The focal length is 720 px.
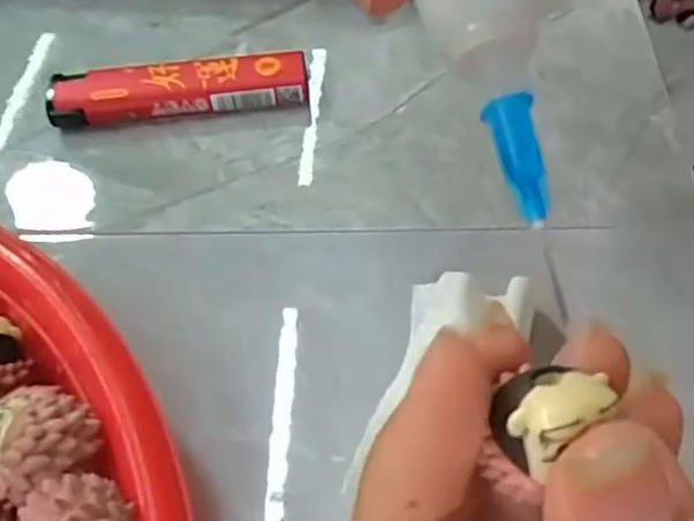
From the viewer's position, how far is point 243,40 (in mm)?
239

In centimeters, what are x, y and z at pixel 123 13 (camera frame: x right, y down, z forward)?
(-7.9, -8.7, 25.5)

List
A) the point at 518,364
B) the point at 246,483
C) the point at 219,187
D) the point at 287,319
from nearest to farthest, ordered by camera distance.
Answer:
the point at 518,364 → the point at 246,483 → the point at 287,319 → the point at 219,187

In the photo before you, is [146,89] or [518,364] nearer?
[518,364]

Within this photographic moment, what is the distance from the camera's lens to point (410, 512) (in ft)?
0.298

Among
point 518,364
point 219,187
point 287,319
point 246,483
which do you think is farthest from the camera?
point 219,187

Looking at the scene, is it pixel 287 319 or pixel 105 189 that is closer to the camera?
pixel 287 319

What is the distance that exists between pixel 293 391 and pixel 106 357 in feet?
0.146

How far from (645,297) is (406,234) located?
0.062 metres

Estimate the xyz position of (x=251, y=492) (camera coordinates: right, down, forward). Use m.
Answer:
(-0.020, 0.050, 0.155)

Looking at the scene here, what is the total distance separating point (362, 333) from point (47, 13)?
0.173 metres

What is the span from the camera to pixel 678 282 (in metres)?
0.179

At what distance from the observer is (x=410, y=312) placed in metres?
0.178

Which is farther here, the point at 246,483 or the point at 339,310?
the point at 339,310

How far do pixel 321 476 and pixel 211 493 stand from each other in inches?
0.93

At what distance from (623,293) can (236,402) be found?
0.321ft

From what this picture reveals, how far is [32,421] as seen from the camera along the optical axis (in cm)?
12.8

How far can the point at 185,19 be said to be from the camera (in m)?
0.250

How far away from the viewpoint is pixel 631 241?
0.610 ft

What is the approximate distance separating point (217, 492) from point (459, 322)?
6.6 centimetres

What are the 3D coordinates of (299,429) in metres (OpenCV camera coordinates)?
(-0.011, 0.038, 0.163)

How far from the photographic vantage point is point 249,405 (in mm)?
168

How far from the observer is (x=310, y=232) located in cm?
19.4
